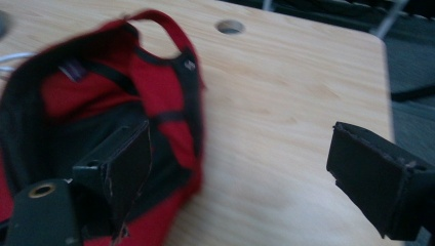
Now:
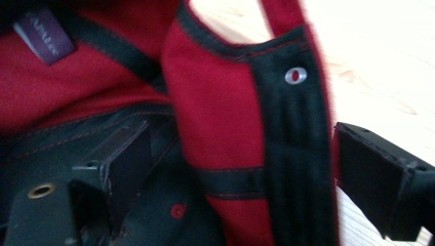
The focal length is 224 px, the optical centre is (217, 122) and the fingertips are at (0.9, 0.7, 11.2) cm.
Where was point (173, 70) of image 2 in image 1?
[137, 76]
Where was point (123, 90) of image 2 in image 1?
[114, 95]
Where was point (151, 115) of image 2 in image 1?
[131, 105]
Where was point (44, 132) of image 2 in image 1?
[73, 123]
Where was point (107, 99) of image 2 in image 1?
[106, 101]
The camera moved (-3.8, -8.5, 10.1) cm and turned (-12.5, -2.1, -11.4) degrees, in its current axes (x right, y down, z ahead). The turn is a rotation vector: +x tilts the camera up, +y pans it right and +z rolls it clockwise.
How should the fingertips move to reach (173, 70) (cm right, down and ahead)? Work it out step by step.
Same point in image 1: (137, 76)
Lens distortion: small
Without the rotation = (137, 76) rotated by (12.5, 2.1, 11.4) degrees = (157, 7)
Disparity in y = 7 − 70 = -63 px
Pixels from centre = 7 − 122 = -115 px
Depth = (focal length × move down − pixels from centre × move ahead) ÷ disparity = (224 × (-8.5) − (-115) × 10.1) ÷ (-63) = (-1904 − (-1161.5)) ÷ (-63) = -742.5 ÷ (-63) = 11.8 cm
Right of the camera = (x − centre x) × depth ÷ focal length = (173 − 217) × 11.8 ÷ 224 = -2.3 cm
Down from the camera = (y − centre y) × depth ÷ focal length = (70 − 122) × 11.8 ÷ 224 = -2.7 cm
From the fingertips = (right, down, depth) − fingertips = (-2.3, -2.7, 11.8) − (0.9, 0.7, 11.2) = (-3.2, -3.4, 0.6) cm
Would the fingertips close on that exact spot? no
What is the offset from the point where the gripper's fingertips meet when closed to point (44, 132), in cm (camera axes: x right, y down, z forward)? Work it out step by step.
Same point in image 1: (73, 123)
Lens distortion: small
Without the rotation = (73, 123) rotated by (12.5, 2.1, 11.4) degrees = (87, 46)
Disparity in y = 46 − 132 = -86 px
Pixels from centre = 46 − 122 = -76 px
Depth = (focal length × move down − pixels from centre × move ahead) ÷ disparity = (224 × (-8.5) − (-76) × 10.1) ÷ (-86) = (-1904 − (-767.6)) ÷ (-86) = -1136.4 ÷ (-86) = 13.2 cm
Right of the camera = (x − centre x) × depth ÷ focal length = (44 − 217) × 13.2 ÷ 224 = -10.2 cm
Down from the camera = (y − centre y) × depth ÷ focal length = (132 − 122) × 13.2 ÷ 224 = 0.6 cm
From the fingertips = (right, down, depth) − fingertips = (-10.2, 0.6, 13.2) − (0.9, 0.7, 11.2) = (-11.1, -0.1, 2.0) cm
Would the fingertips close on that exact spot? no
